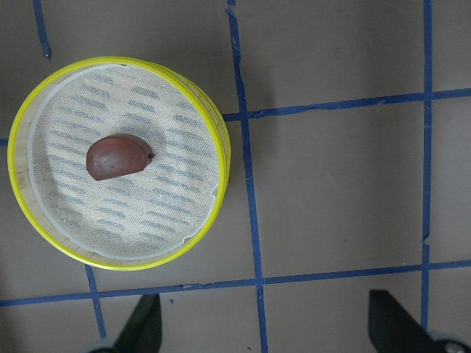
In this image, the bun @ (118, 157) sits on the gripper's left.
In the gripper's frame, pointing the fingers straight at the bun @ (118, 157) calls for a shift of 13.4 centimetres to the left and 5.5 centimetres up.
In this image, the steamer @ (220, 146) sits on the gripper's left.
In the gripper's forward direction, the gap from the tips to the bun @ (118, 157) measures 19.8 centimetres.
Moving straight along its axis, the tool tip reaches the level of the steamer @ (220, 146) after 18.5 centimetres.
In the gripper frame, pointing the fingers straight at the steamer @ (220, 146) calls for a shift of 2.9 centimetres to the left and 6.7 centimetres up.
